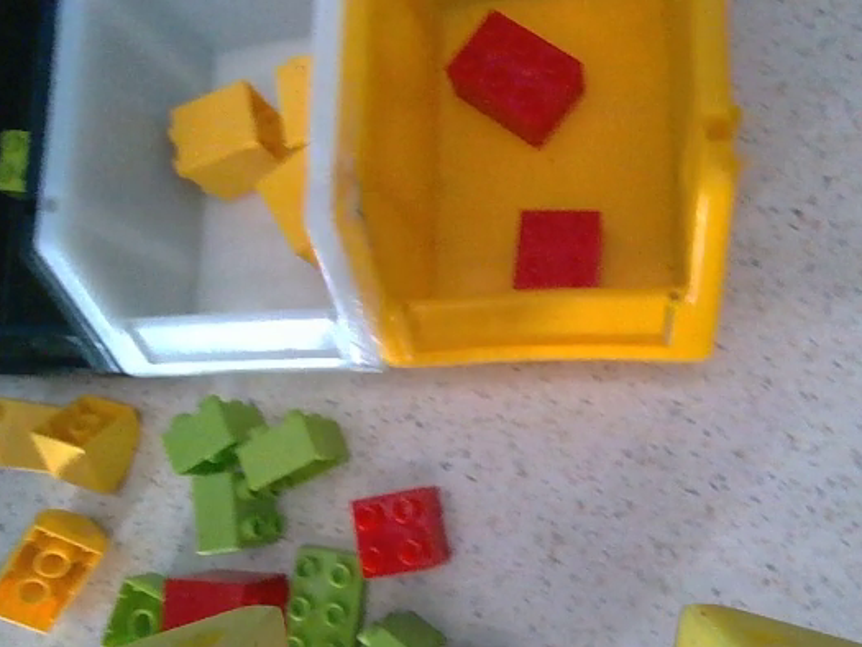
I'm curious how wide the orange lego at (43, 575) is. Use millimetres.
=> 33 millimetres
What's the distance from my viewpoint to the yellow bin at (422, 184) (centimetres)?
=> 26.2 centimetres
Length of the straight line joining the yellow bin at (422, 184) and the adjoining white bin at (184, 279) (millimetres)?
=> 125 millimetres
